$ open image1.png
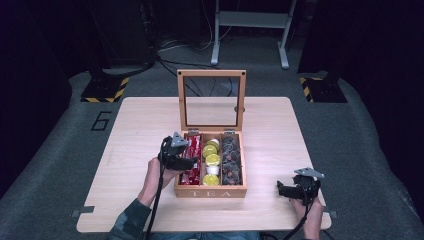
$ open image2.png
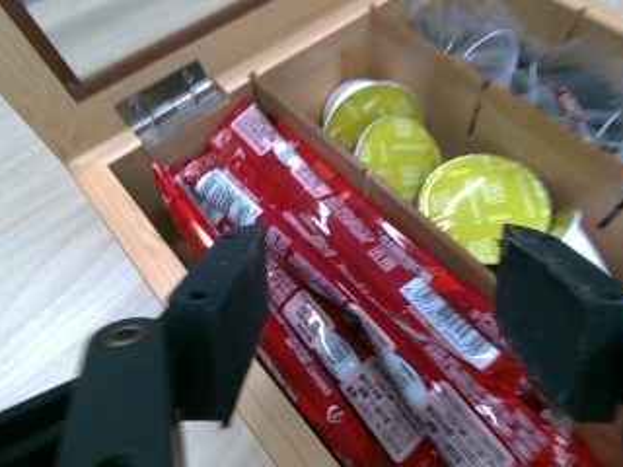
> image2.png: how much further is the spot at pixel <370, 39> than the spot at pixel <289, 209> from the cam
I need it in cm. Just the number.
5.8
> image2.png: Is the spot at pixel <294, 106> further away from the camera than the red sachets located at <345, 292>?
Yes
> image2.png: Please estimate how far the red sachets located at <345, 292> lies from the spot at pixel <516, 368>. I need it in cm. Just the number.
5.6
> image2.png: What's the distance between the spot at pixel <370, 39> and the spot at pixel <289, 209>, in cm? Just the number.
11.1
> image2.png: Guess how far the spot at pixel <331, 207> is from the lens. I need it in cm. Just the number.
14.8
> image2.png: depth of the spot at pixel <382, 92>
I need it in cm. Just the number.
19.3
